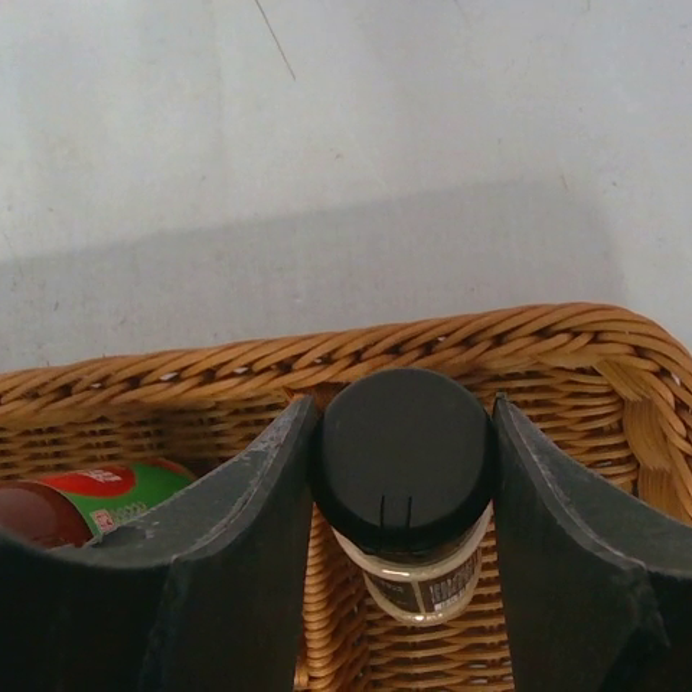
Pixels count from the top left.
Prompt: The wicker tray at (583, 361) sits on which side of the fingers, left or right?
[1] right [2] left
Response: 1

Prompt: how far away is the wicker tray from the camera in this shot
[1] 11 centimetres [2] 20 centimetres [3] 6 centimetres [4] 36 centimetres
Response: 2

